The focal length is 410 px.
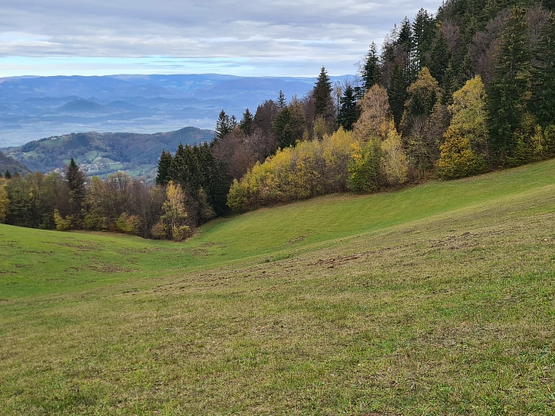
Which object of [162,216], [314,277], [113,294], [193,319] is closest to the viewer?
[193,319]

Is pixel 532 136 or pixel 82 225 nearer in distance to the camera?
pixel 532 136

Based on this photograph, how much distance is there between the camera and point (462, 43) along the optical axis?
7951 centimetres

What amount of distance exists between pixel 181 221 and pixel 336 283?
57.8 meters

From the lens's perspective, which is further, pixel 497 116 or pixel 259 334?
pixel 497 116

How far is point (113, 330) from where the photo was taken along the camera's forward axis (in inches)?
606

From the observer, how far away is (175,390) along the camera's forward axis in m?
9.42

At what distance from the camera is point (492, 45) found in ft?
236

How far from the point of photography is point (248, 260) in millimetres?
34822

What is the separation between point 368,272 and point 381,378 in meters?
9.98

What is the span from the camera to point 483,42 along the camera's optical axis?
7504 cm

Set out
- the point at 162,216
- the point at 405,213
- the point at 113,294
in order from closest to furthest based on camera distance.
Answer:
the point at 113,294 → the point at 405,213 → the point at 162,216

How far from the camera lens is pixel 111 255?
45084 mm

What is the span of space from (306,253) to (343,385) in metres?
22.5

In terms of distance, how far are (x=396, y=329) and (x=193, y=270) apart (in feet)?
86.5

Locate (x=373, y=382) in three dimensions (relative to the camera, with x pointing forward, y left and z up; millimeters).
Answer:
(8382, -2003, -3641)

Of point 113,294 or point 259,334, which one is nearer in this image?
point 259,334

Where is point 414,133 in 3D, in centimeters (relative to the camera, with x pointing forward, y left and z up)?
(6575, -2181, 1165)

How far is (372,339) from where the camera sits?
10.7 meters

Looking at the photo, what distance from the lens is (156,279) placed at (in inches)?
1263

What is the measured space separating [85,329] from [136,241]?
150 ft

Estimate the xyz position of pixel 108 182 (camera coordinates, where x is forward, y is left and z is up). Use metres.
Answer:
(79.66, 31.70, 4.72)

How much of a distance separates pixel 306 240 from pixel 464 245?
27.6 m
